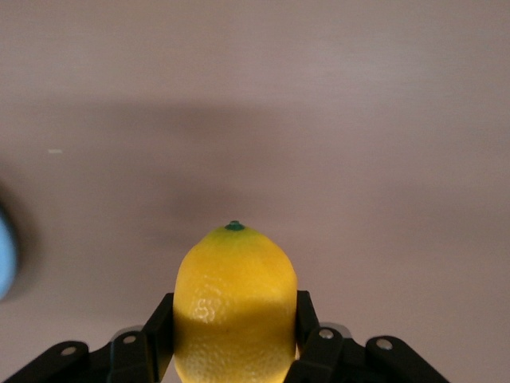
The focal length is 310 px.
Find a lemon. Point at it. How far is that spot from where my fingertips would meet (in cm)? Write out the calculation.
Where the fingertips would meet: at (236, 305), depth ≈ 16.4 cm
Lemon: at (236, 290), depth ≈ 12.0 cm
Forward = object depth − fingertip depth = 12.0 − 16.4 = -4.4 cm
Right of the fingertips ≈ 0.3 cm
Down from the fingertips ≈ -2.2 cm
Total distance = √(forward² + right² + down²) = √((-4.4)² + 0.3² + (-2.2)²) = 4.9 cm
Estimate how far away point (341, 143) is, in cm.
32.0
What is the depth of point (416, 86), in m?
0.300
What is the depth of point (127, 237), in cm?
36.7
